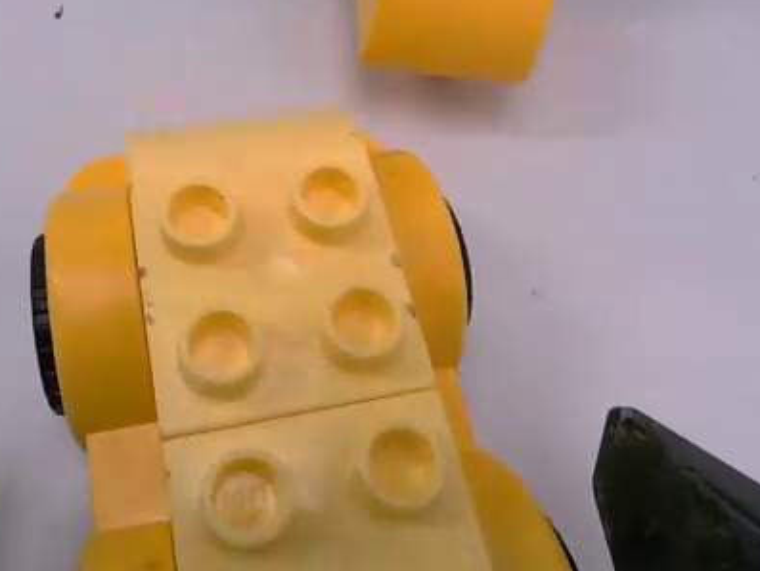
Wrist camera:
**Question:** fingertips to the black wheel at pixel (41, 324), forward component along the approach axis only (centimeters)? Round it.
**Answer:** Approx. 1 centimeter.

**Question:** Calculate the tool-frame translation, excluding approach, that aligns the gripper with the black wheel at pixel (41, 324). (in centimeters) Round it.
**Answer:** 3 centimeters to the left, 1 centimeter up.

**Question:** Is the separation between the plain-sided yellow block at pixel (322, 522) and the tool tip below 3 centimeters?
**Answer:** Yep.

